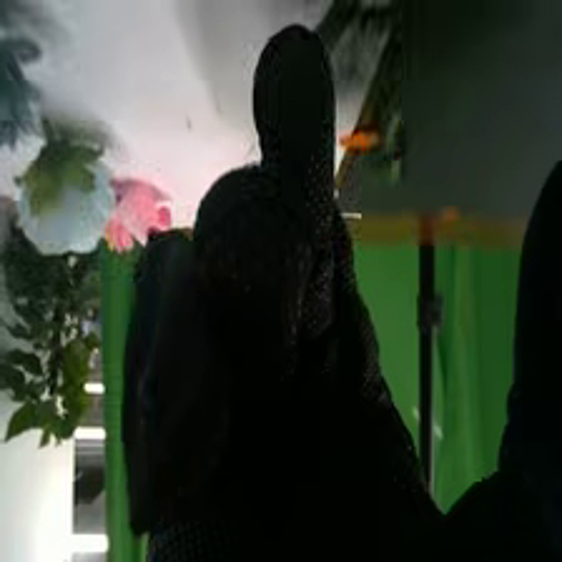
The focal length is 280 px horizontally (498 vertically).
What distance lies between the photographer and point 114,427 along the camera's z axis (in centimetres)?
130.3

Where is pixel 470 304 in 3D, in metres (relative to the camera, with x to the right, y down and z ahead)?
(0.833, 0.065, 1.256)

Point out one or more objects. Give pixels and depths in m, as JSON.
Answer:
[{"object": "white flower", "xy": [63, 212], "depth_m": 0.142}, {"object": "pink flower", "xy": [136, 214], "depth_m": 0.222}]

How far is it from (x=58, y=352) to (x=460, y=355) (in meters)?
3.130

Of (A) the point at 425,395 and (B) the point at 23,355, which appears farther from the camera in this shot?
(B) the point at 23,355

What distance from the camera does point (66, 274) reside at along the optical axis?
244.5cm

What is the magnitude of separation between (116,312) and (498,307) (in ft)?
5.654

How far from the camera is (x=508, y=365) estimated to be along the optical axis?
4.004ft

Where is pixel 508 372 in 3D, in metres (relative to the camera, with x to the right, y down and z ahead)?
(0.975, 0.229, 1.221)

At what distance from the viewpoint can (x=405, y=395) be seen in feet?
4.048

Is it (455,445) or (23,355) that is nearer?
(455,445)

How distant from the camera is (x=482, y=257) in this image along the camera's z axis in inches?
49.07

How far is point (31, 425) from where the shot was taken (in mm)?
2432

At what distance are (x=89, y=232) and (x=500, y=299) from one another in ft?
4.954

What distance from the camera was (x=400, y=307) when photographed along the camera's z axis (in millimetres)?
1224

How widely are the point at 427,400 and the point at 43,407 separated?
319.3 centimetres

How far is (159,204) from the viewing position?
232 mm

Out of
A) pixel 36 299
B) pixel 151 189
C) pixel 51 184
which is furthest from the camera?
pixel 36 299
